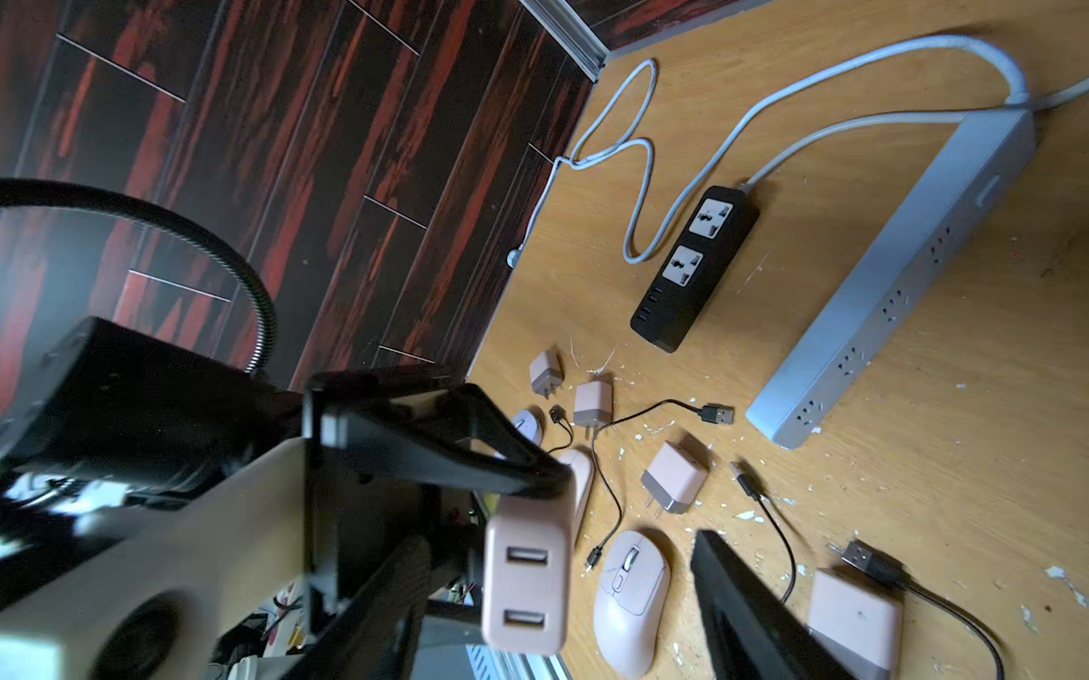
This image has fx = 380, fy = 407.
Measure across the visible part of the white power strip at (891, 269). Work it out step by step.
Real size ≈ 4.5 cm
Edges: (867, 251), (923, 293)
Size in pixels = √((923 − 867)² + (293 − 251)²) = 70 px
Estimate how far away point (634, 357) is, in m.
0.436
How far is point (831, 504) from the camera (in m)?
0.262
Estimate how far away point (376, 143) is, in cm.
62.0
